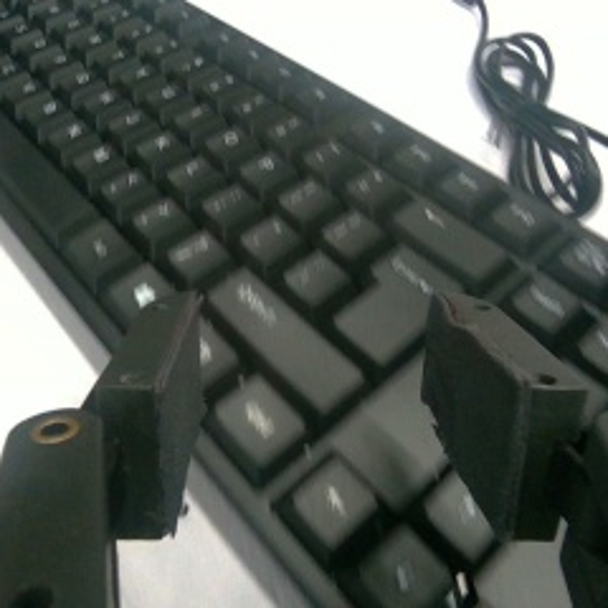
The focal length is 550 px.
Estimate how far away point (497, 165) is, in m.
0.21
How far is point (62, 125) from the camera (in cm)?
19.7
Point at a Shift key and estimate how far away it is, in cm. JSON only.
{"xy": [274, 335], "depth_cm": 13.9}
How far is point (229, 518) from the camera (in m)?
0.13
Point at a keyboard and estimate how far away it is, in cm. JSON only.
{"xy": [181, 168], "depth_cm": 17.8}
